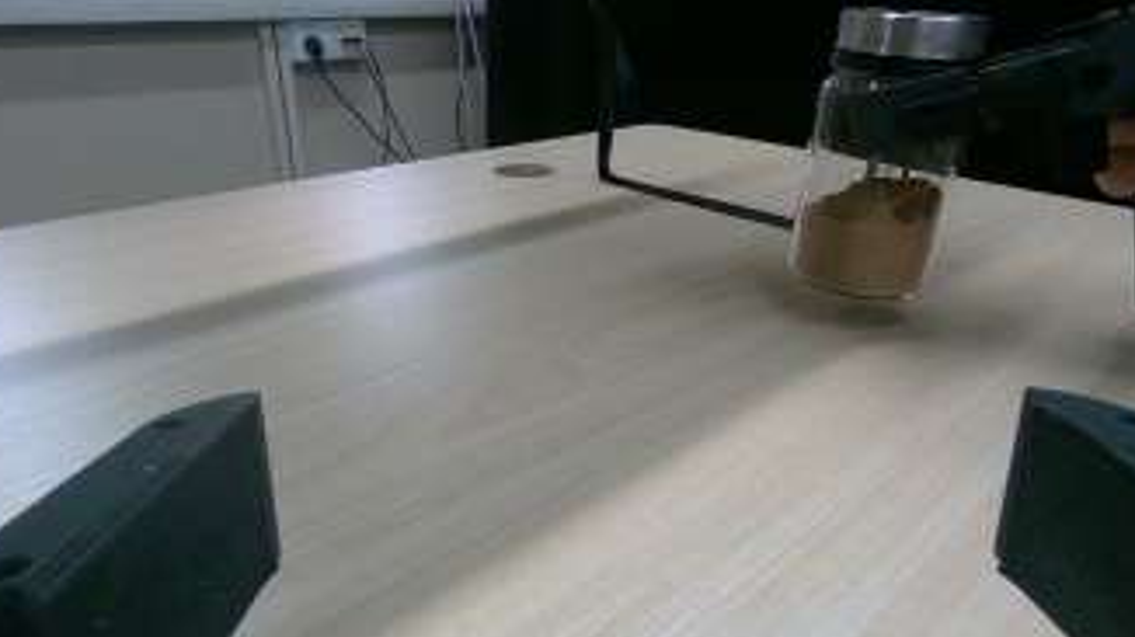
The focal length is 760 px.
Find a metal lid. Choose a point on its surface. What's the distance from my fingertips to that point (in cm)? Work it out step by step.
Where the fingertips would meet: at (638, 408), depth: about 11.4 cm
Metal lid: at (920, 36), depth: about 27.2 cm
Forward = object depth - fingertip depth = 27.2 - 11.4 = 15.8 cm
Right of the fingertips: about 11.6 cm
Down from the fingertips: about -12.4 cm
Total distance = sqrt(forward^2 + right^2 + down^2) = sqrt(15.8^2 + 11.6^2 + (-12.4)^2) = 23.2 cm
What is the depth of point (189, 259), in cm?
39.5
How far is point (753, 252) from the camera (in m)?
0.425
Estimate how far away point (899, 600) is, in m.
0.187
